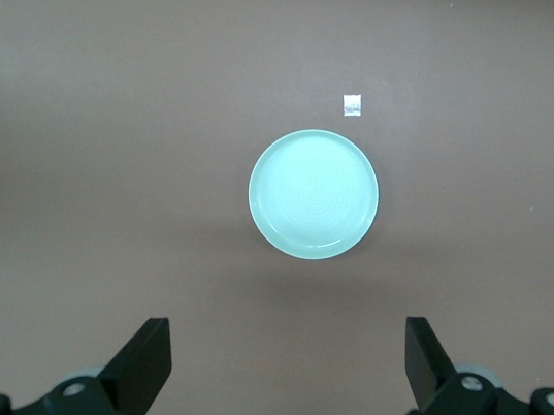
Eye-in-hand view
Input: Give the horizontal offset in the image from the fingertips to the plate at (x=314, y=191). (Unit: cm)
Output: right 1.0
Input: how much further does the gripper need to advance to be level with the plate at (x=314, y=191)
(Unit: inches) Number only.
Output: 16.3
